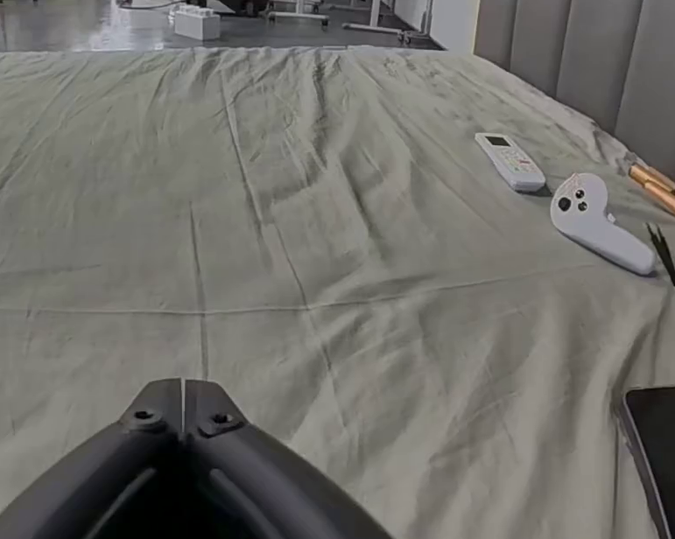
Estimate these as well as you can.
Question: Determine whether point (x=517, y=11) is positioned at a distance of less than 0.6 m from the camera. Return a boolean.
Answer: False

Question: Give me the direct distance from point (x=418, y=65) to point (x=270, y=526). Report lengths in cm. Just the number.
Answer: 101.9

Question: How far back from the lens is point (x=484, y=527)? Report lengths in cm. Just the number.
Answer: 24.9

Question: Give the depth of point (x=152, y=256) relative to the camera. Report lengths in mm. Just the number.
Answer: 376

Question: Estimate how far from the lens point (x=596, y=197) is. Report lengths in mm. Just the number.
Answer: 481

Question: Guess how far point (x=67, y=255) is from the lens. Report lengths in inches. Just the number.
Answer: 14.0

